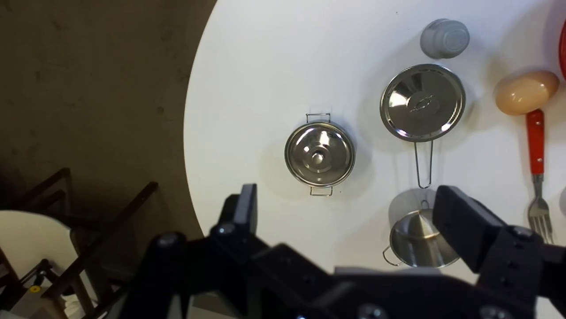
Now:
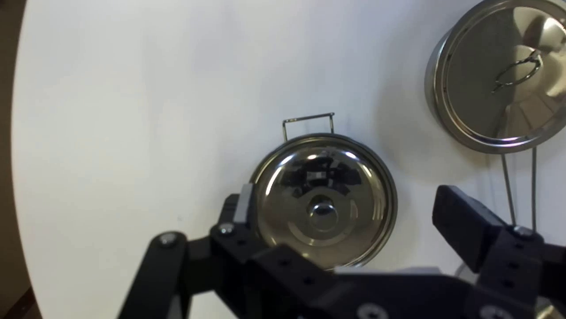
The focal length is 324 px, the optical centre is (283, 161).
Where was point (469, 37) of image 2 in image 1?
[400, 85]
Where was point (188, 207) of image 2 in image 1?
[260, 146]
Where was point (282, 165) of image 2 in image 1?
[304, 133]
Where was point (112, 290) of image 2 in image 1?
[221, 180]
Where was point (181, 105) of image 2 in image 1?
[263, 97]
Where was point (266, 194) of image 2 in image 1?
[295, 146]
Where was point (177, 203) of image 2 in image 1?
[255, 143]
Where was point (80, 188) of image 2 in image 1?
[212, 129]
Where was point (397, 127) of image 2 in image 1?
[368, 121]
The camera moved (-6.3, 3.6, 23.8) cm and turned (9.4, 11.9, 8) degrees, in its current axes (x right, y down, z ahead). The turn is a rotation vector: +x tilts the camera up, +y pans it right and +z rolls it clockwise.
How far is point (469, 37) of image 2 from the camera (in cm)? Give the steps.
Same point in image 1: (400, 85)
Lens distortion: small
With the camera's turn undone = (400, 85) rotated by (-9.4, -11.9, -8) degrees = (319, 132)
Disparity in x = 319 − 469 = -150 px
Pixels from centre = 319 − 283 = 36 px
Depth = (focal length × move right − pixels from centre × move ahead) / disparity = (324 × (-6.3) − 36 × 23.8) / (-150) = (-2041.2 − 856.8) / (-150) = -2898 / (-150) = 19.3 cm
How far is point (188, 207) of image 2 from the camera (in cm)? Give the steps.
Same point in image 1: (260, 146)
Lens distortion: small
With the camera's turn undone = (260, 146) rotated by (-9.4, -11.9, -8) degrees = (192, 208)
Disparity in x = 192 − 188 = 4 px, too small to triangulate
Depth by eye ≈ 25.0 cm
